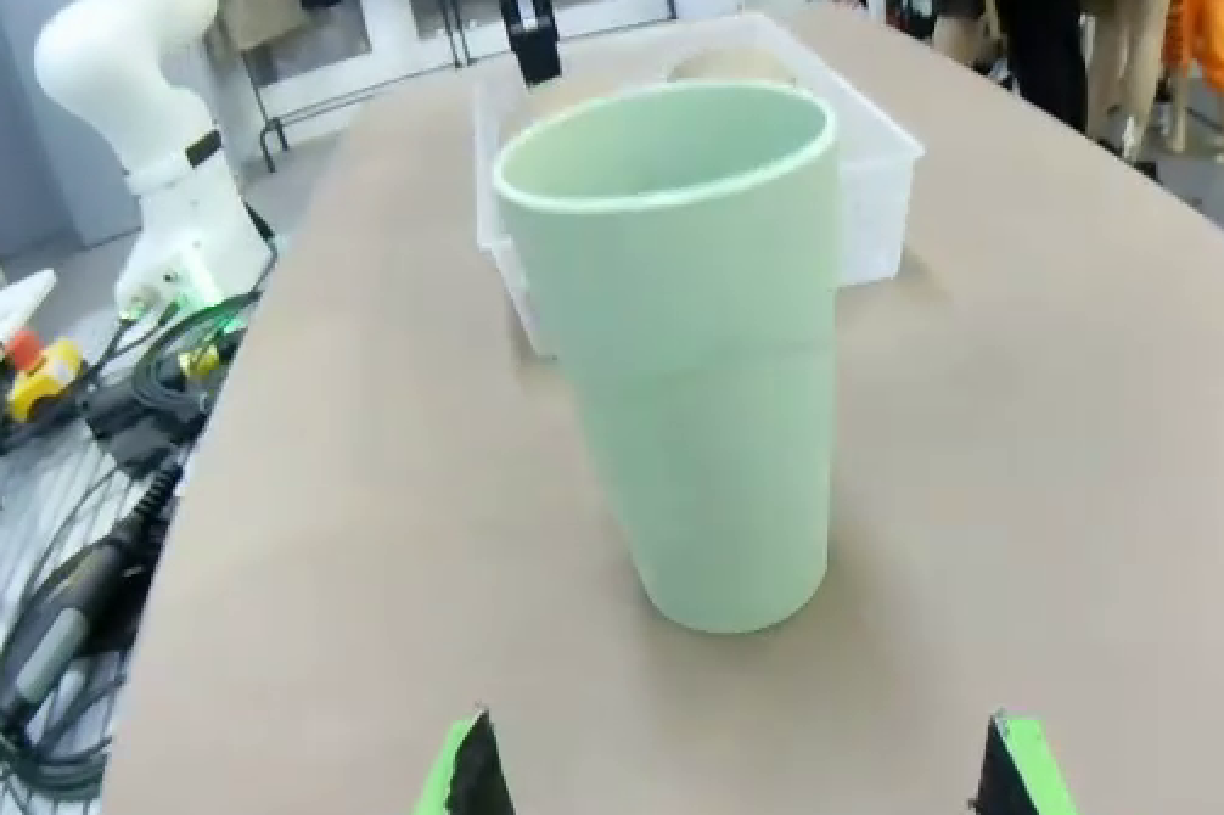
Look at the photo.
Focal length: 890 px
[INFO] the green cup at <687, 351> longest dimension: 0.169 metres
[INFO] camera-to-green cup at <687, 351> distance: 0.205 metres
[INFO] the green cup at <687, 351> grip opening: 0.071 metres
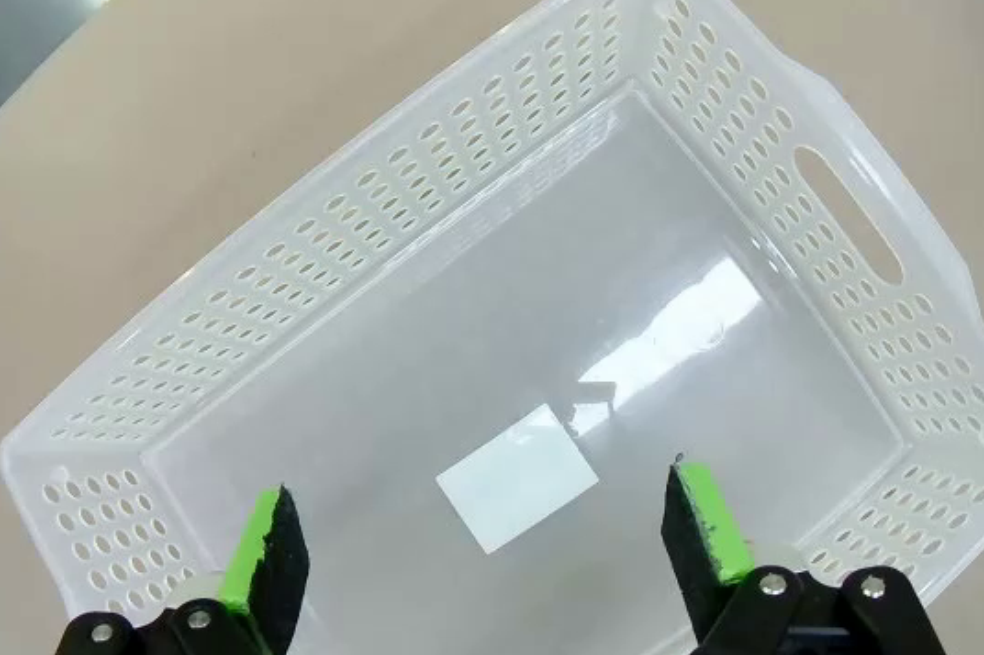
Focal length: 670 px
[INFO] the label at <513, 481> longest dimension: 0.050 metres
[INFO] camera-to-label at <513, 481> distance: 0.237 metres
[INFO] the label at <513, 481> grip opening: 0.035 metres
